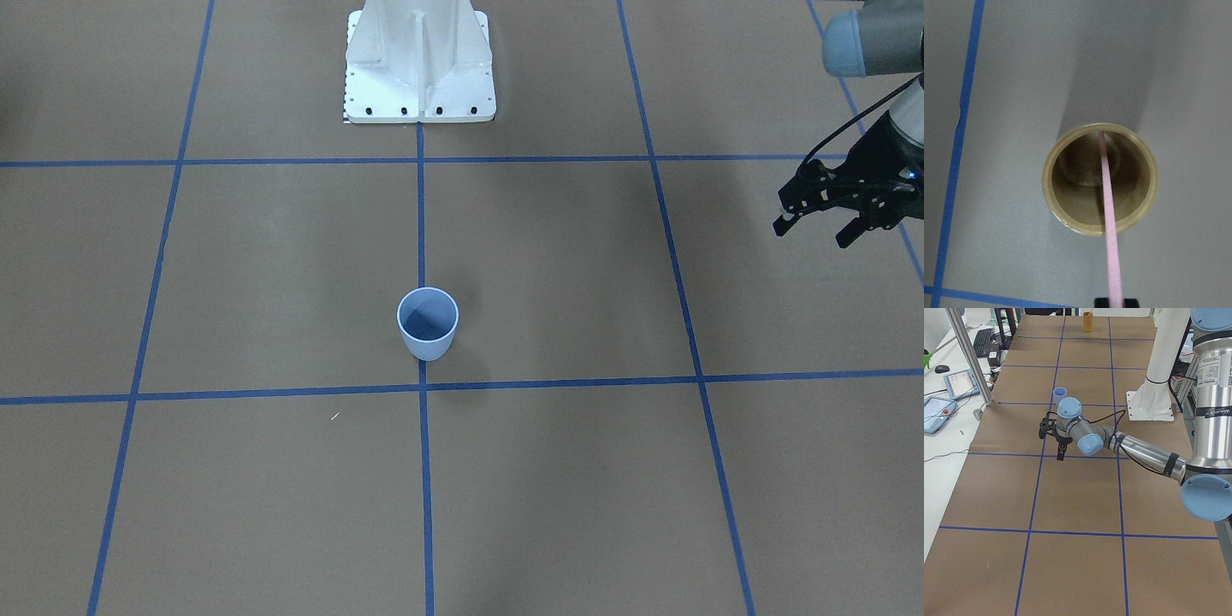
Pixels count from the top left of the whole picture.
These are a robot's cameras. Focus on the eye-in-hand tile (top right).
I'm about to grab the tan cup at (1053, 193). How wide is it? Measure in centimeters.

Around 8.6 centimeters.

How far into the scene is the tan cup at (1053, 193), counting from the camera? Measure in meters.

Around 0.218 meters.

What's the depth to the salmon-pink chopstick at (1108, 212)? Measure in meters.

Around 0.198 meters.

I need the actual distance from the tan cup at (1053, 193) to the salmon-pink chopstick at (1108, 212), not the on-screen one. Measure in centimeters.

Around 4.5 centimeters.

